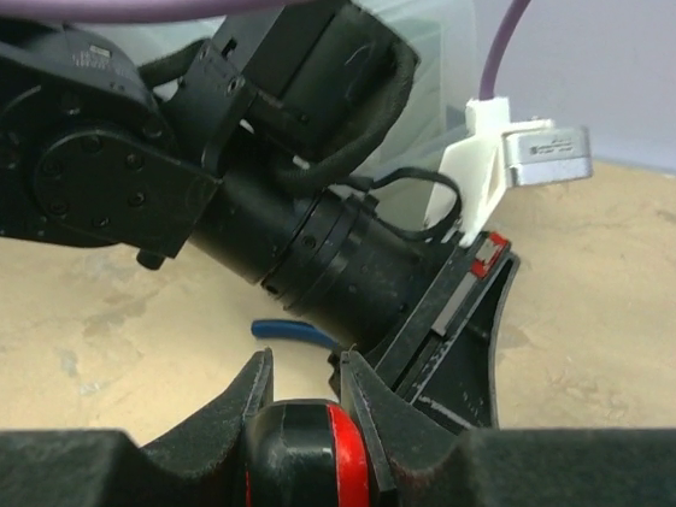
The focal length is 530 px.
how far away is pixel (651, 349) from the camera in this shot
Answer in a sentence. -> The camera is separated from pixel (651, 349) by 39.1 cm.
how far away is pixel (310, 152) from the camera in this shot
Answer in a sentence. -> The camera is separated from pixel (310, 152) by 20.3 cm.
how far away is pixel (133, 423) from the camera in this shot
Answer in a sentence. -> The camera is separated from pixel (133, 423) by 38.0 cm.
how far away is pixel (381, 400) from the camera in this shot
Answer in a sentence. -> The camera is separated from pixel (381, 400) by 10.2 cm.
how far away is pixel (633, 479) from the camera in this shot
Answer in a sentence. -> The camera is separated from pixel (633, 479) by 3.3 cm.
